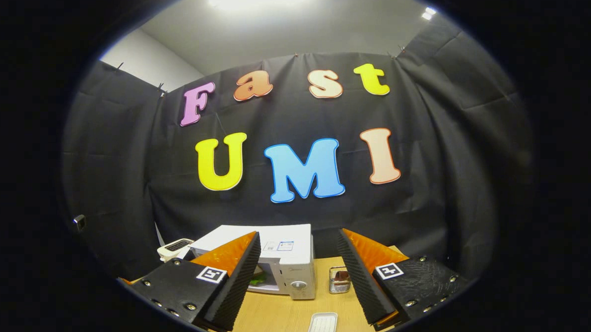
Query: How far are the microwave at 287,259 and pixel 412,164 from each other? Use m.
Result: Around 0.762 m, point to point.
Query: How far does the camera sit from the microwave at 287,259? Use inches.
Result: The camera is 13.5 in from the microwave at 287,259.
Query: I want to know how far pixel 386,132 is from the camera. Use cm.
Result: It's about 70.8 cm away.
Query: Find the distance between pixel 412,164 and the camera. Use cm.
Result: Its depth is about 66.2 cm.
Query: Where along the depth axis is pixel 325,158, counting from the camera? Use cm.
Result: The depth is 72.7 cm.
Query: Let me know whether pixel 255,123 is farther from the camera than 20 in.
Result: yep
